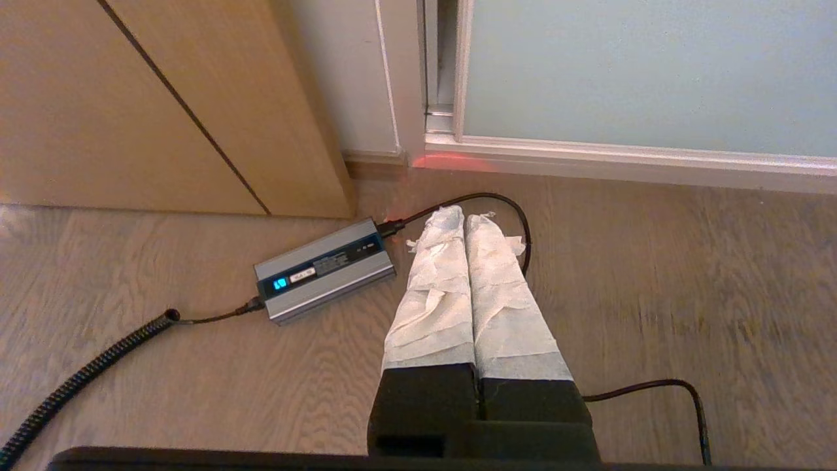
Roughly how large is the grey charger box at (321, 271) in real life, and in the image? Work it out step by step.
True size: about 22.6 cm
Edges: (261, 297), (383, 246)
Size in pixels = sqrt((383 - 261)^2 + (297 - 246)^2) = 132 px
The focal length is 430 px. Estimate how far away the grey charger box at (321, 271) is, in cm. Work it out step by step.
Depth = focal length * true size / size in pixels = 430 * 22.6 / 132 = 73.6 cm
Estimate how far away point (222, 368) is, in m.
0.727
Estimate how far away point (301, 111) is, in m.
0.544
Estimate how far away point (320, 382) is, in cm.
71.3
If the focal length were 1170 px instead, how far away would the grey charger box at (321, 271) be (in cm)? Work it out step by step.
Depth = focal length * true size / size in pixels = 1170 * 22.6 / 132 = 200.3 cm
